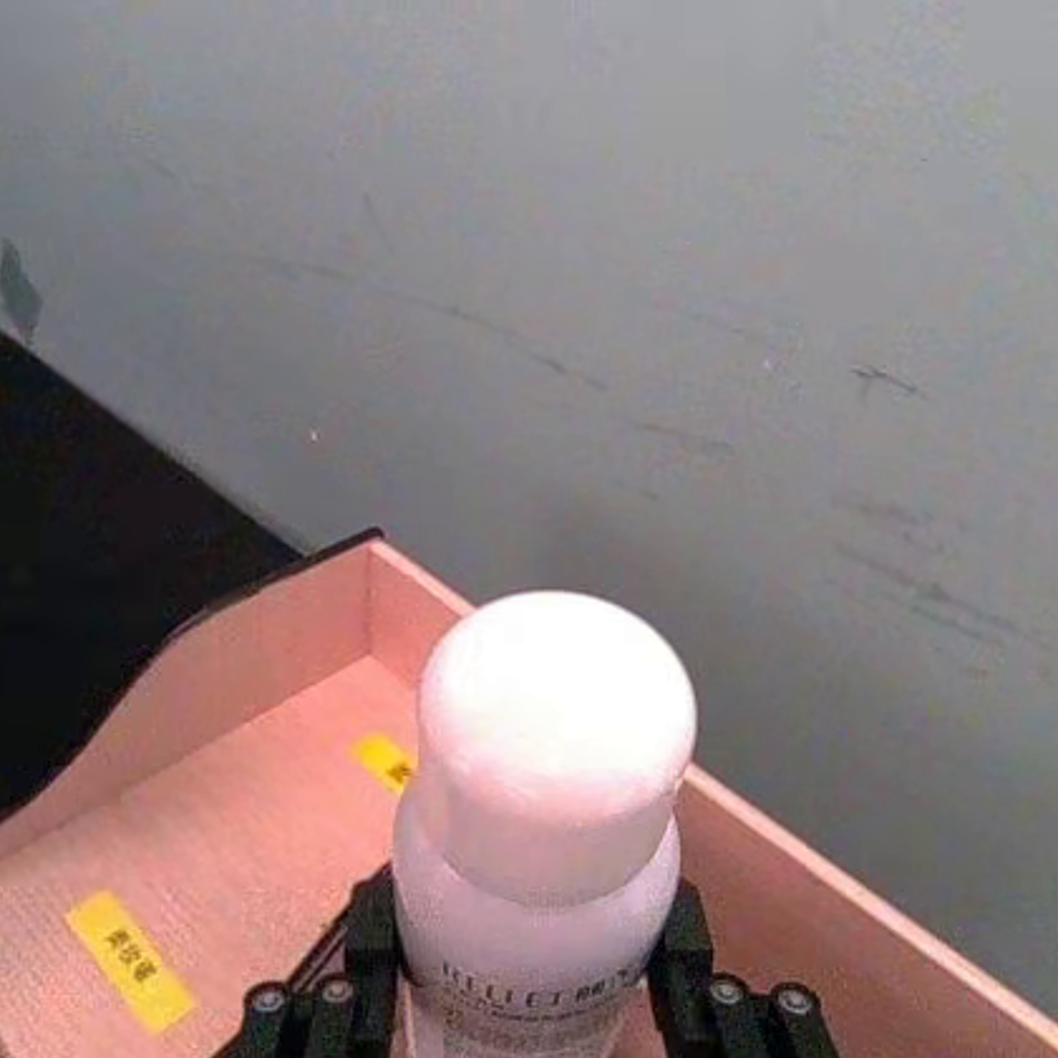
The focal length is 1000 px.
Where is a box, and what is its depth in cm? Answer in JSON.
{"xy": [84, 938], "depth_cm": 28.7}
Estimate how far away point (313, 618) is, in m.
0.353
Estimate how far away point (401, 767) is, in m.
0.344
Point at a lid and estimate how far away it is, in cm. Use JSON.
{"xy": [560, 704], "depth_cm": 11.6}
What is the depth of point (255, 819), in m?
0.323
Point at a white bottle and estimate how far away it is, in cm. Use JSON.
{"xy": [537, 842], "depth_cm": 11.7}
